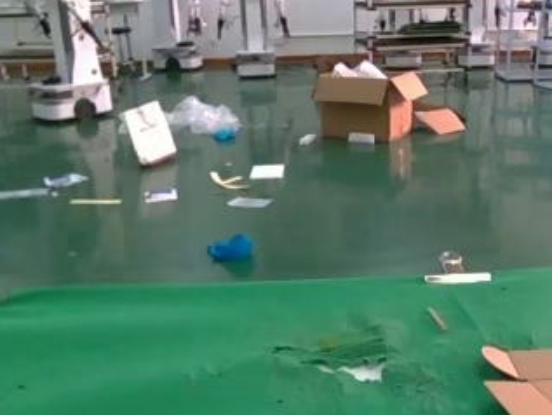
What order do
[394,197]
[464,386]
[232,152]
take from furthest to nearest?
[232,152] → [394,197] → [464,386]

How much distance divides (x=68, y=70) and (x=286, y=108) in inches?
60.89

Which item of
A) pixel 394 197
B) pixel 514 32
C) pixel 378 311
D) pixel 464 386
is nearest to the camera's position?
pixel 464 386

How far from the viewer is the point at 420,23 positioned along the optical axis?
5.78 metres

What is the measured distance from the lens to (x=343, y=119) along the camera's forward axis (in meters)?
4.30

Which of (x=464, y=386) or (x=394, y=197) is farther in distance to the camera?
(x=394, y=197)

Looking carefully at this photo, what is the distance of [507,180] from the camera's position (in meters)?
3.45

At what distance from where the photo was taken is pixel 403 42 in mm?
5776

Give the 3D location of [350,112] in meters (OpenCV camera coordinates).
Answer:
(0.474, -0.587, 4.278)

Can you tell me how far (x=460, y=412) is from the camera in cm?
51.0

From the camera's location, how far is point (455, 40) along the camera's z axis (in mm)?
5628

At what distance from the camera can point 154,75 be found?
20.735 feet

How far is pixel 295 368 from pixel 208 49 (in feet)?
19.78

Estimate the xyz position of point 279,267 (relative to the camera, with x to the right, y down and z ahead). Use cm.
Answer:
(1.8, 23.5, 265.4)

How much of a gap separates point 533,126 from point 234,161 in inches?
78.50

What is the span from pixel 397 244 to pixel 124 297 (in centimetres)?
216.3

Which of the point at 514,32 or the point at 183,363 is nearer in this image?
the point at 183,363

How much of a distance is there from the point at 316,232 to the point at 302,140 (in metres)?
1.48

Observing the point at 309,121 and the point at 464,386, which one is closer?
the point at 464,386

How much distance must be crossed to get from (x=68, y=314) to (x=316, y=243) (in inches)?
86.25

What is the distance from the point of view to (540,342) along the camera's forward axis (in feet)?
2.00

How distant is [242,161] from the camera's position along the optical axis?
3966 mm

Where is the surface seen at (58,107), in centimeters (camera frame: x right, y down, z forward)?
(-152.4, -70.0, 502.7)
